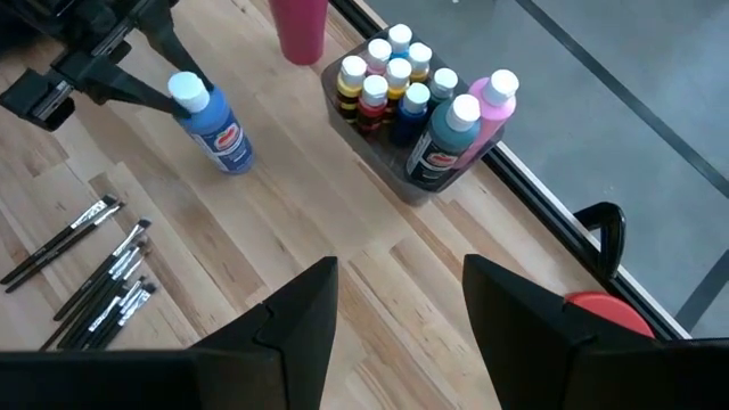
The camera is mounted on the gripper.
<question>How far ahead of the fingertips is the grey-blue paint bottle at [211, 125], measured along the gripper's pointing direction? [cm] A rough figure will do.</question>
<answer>25 cm.</answer>
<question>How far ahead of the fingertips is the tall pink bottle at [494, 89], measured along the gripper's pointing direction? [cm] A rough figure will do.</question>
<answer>27 cm.</answer>
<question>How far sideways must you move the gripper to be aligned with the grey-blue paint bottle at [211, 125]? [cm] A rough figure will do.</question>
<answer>Left 16 cm.</answer>
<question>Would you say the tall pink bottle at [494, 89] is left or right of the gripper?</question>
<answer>Right.</answer>
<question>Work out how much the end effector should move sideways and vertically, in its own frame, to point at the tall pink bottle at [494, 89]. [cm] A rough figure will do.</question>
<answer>Right 10 cm, up 4 cm.</answer>
